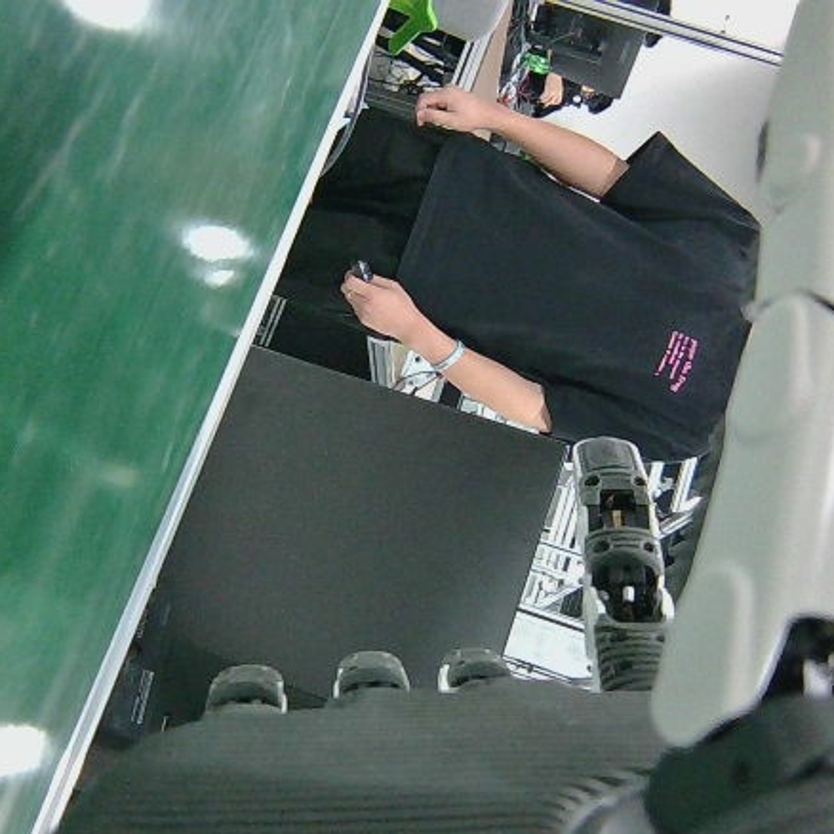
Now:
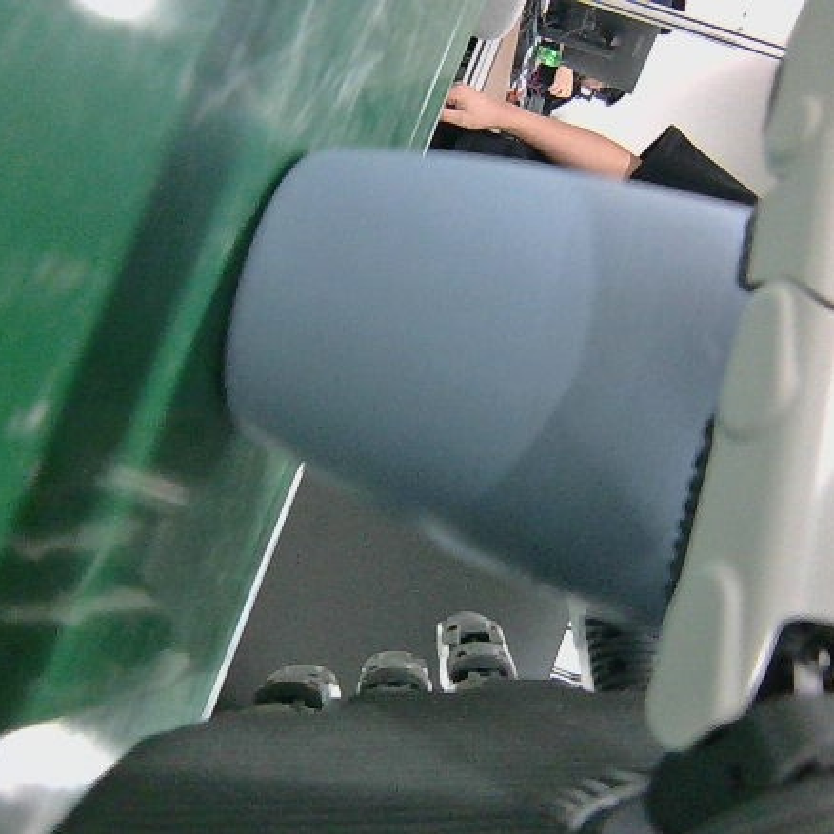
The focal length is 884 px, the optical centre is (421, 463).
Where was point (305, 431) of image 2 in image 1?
moved
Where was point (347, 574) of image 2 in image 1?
[315, 525]
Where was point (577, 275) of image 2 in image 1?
moved
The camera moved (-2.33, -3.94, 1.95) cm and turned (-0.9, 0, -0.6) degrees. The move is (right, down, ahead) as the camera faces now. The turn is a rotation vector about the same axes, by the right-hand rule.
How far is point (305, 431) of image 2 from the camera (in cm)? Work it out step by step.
Match in image 1: it moved, so can't triangulate
Depth: about 11.9 cm
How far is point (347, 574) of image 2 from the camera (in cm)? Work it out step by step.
Match in image 1: (315, 525)
Lens distortion: small
Corrected for the turn = (315, 525) rotated by (0.9, 0, 0.6) degrees = (315, 510)
Shift in y = 510 - 574 = -64 px
Pixels from centre = 510 - 463 = 47 px
Depth = (focal length * move down - pixels from centre * move ahead) / shift = (884 * (-3.94) - 47 * 1.95) / (-64) = (-3482.96 - 91.65) / (-64) = -3574.61 / (-64) = 55.9 cm
